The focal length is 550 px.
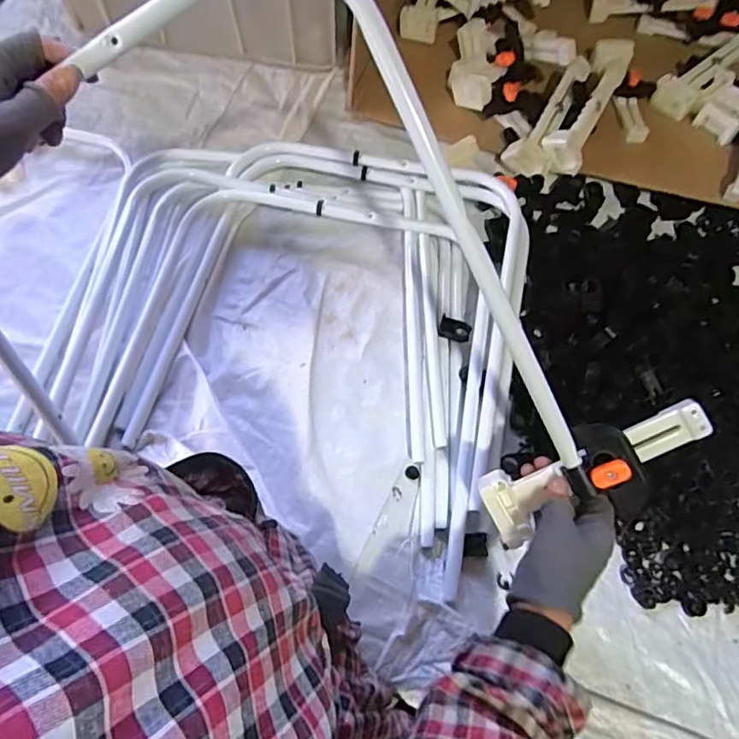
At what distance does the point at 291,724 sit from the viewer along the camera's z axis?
0.21 m

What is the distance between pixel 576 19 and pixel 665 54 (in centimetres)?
17.8

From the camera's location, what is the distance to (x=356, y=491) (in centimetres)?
62.6

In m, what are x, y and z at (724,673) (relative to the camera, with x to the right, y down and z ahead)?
(0.367, 0.315, 0.573)

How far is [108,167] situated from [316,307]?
0.41 metres

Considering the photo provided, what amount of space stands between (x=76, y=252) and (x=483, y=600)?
0.69 metres

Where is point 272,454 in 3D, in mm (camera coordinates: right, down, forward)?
(-113, 99, 645)

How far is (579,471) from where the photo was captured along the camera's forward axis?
470mm

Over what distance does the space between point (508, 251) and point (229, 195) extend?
385 millimetres

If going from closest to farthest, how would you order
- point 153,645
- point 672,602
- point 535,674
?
point 153,645 → point 535,674 → point 672,602

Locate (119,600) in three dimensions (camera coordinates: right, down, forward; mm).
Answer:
(-82, 76, 182)

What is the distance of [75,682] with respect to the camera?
0.492ft

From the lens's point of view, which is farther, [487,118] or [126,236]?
[487,118]

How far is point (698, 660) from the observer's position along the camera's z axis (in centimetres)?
57.7

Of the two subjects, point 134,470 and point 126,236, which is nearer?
point 134,470

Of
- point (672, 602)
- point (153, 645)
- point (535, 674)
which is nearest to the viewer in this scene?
point (153, 645)

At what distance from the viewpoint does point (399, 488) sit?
0.64m

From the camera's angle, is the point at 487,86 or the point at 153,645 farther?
the point at 487,86

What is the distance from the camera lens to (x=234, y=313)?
2.403 ft

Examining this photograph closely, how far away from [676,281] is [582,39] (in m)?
0.61

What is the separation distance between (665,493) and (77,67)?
2.264 ft

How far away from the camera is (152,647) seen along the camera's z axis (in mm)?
173

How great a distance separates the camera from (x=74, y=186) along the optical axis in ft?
2.69
